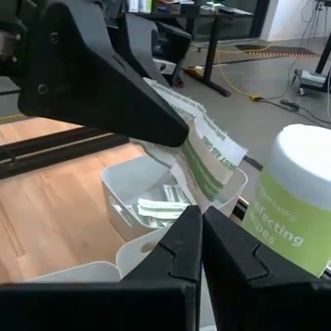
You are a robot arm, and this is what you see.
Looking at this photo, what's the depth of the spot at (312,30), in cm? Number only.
475.5
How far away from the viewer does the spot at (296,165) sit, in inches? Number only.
10.3
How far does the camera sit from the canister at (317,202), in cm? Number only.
25.7
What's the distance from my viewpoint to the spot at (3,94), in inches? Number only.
100.2
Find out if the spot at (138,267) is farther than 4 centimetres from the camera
yep
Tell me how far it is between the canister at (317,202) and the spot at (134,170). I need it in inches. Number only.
11.3
